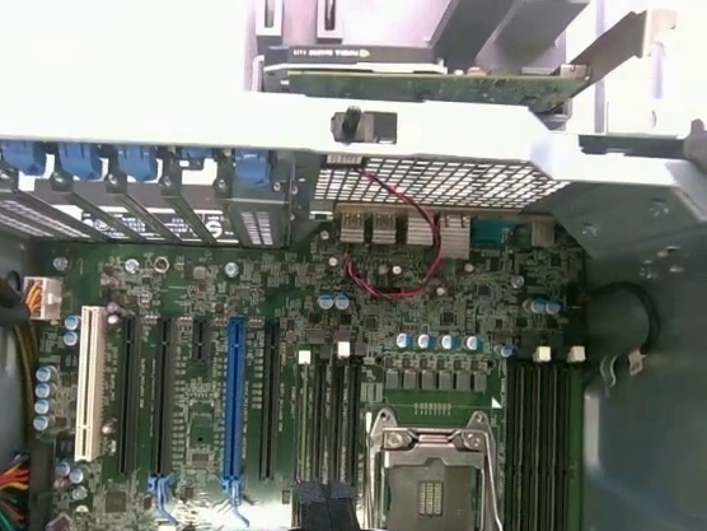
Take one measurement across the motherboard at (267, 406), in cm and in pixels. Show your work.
True size ~ 31.9 cm
Opposite edges: (35, 418), (578, 391)
Apparent size = sqrt((578 - 35)**2 + (418 - 391)**2) = 544 px
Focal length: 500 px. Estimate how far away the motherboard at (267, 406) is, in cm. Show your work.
Distance = focal length * true size / apparent size = 500 * 31.9 / 544 = 29.3 cm
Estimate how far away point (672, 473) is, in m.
0.235
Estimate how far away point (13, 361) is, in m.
0.282
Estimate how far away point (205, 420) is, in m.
0.294
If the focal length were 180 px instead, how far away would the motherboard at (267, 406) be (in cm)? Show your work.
Distance = focal length * true size / apparent size = 180 * 31.9 / 544 = 10.6 cm
